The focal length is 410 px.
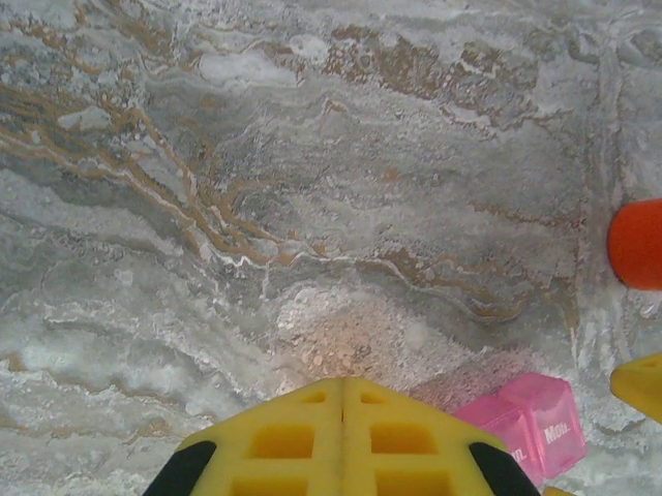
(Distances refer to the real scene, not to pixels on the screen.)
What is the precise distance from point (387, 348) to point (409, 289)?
2.8cm

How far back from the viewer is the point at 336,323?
6.84 inches

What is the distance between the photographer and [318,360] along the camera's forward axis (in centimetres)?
17.0

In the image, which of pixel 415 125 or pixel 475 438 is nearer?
pixel 475 438

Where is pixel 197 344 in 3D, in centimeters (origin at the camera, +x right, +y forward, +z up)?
(-5.3, 15.4, -3.7)

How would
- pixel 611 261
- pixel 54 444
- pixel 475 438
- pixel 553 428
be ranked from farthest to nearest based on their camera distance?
pixel 611 261 → pixel 553 428 → pixel 54 444 → pixel 475 438

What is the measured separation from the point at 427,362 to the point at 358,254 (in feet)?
0.20

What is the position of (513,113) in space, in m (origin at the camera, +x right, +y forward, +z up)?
(0.094, 0.213, 0.072)

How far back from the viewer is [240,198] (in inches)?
6.39

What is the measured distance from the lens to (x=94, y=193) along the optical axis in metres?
0.14

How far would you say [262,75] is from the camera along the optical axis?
168 millimetres

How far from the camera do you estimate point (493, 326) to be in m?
0.20

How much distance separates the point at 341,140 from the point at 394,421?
13.4 cm

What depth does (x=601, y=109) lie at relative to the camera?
236 mm

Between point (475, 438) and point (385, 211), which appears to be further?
point (385, 211)

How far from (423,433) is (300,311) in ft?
0.34

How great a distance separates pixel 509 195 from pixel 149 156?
170 mm

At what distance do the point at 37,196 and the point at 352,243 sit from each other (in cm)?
11.8

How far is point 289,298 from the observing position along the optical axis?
167 millimetres

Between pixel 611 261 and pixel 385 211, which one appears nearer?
pixel 385 211

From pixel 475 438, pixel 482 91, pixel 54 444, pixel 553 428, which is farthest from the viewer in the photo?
pixel 482 91

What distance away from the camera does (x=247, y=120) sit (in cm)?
16.5

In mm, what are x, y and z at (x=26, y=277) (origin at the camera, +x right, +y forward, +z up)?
(-105, 136, -10)
